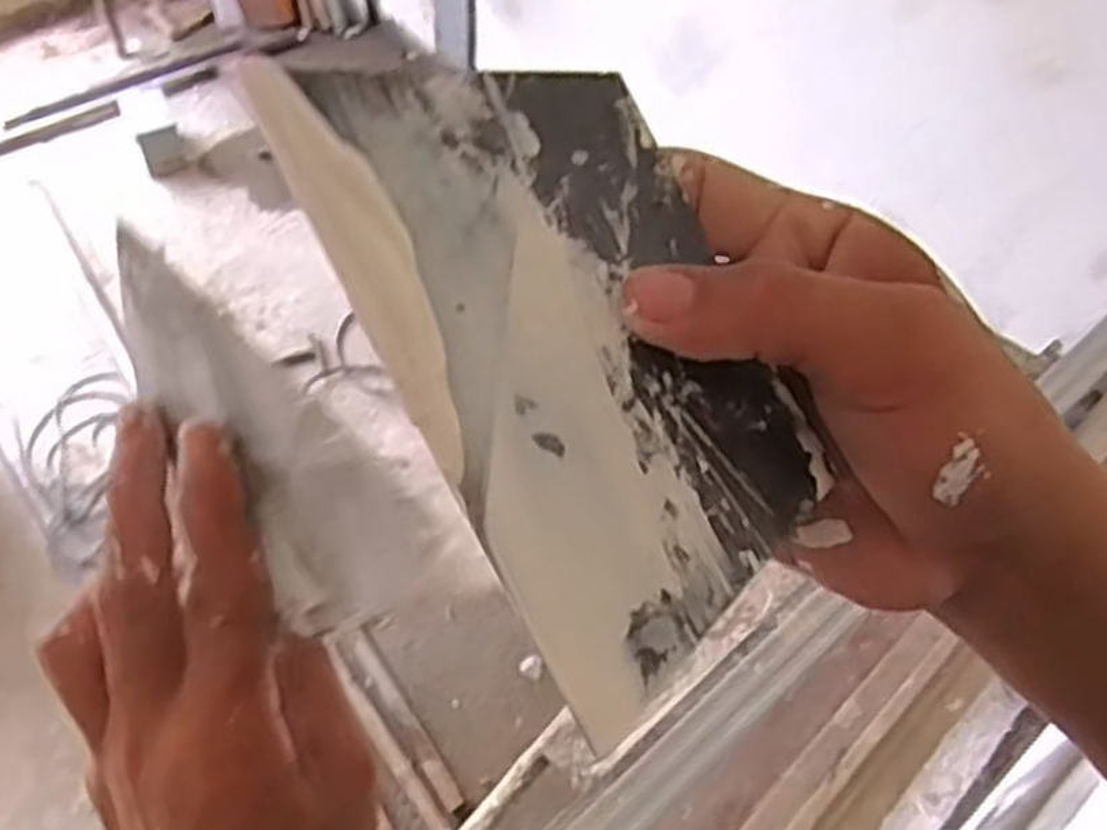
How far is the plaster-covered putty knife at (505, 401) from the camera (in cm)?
23.0
